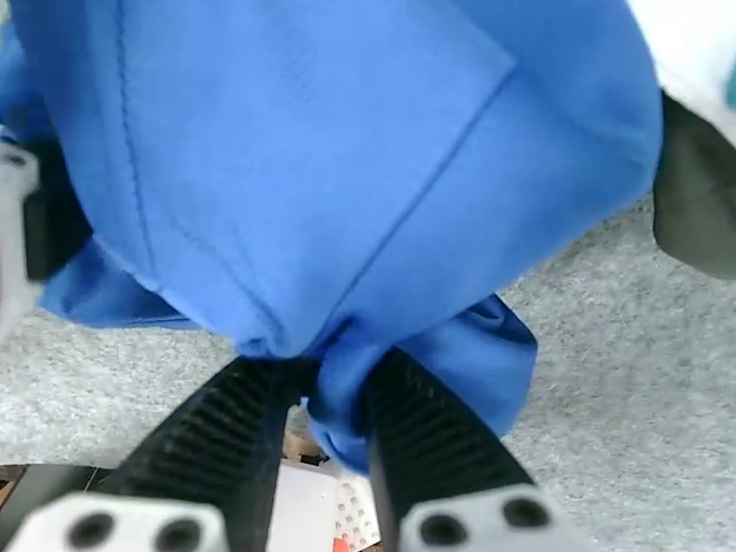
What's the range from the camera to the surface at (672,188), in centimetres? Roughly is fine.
15
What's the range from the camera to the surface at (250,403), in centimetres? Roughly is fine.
10
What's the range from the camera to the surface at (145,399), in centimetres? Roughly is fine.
25
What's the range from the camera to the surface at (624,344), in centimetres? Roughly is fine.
21
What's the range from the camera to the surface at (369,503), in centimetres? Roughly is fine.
25
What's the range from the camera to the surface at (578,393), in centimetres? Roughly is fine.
22
